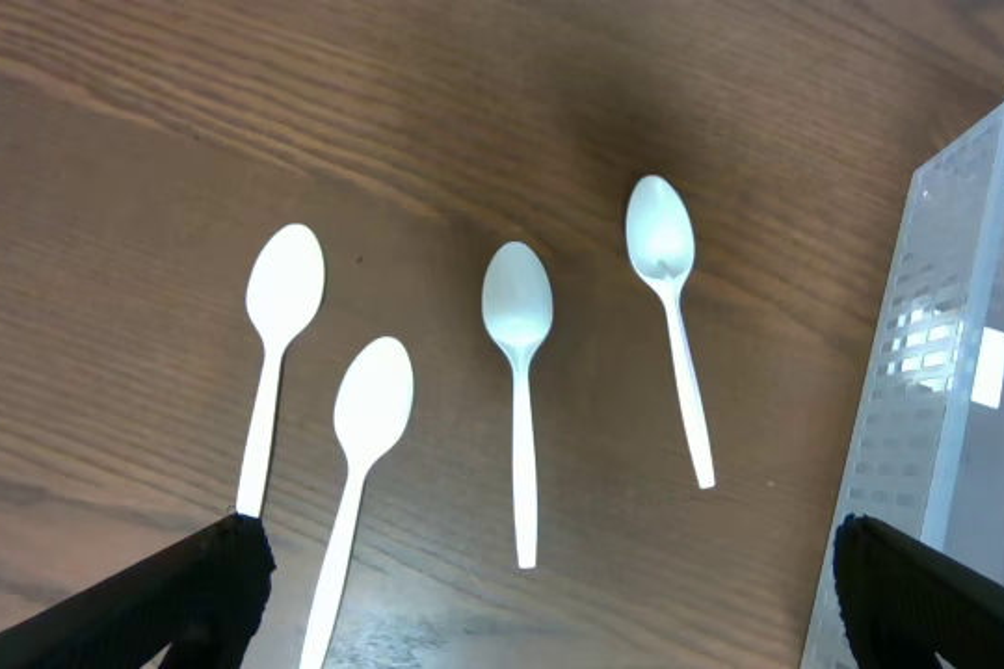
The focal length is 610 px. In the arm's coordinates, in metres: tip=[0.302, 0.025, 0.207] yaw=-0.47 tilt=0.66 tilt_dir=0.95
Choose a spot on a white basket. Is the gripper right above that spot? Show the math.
White basket: pixel (993, 454)
Where the gripper would land: (493, 484)
Error right in the image ≈ 0.278 m
Error up in the image ≈ 0.018 m
Image right, in the arm's axes = (cos(yaw), sin(yaw)) = (cos(-0.47), sin(-0.47)) = (0.892, -0.453)
Image up, in the arm's axes = (-sin(yaw), cos(yaw)) = (0.453, 0.892)
Move = error right × image right + error up × image up = 0.278 × (0.892, -0.453) + 0.018 × (0.453, 0.892) = (0.256, -0.110) m
Target = tip + move = (0.302, 0.025) + (0.256, -0.110) = (0.558, -0.085) m
Length of the move = √(0.256² + (-0.110)²) = 0.279 m
Lined up (within 0.02 m)? 0.279 ≥ 0.02, so no
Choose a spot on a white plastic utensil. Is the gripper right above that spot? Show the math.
White plastic utensil: pixel (517, 296)
Where the gripper would land: (493, 484)
Error right in the image ≈ 0.010 m
Error up in the image ≈ 0.097 m
Image right, in the arm's axes = (cos(yaw), sin(yaw)) = (cos(-0.47), sin(-0.47)) = (0.892, -0.453)
Image up, in the arm's axes = (-sin(yaw), cos(yaw)) = (0.453, 0.892)
Move = error right × image right + error up × image up = 0.010 × (0.892, -0.453) + 0.097 × (0.453, 0.892) = (0.053, 0.082) m
Target = tip + move = (0.302, 0.025) + (0.053, 0.082) = (0.355, 0.107) m
Length of the move = √(0.053² + 0.082²) = 0.098 m
Lined up (within 0.02 m)? 0.098 ≥ 0.02, so no
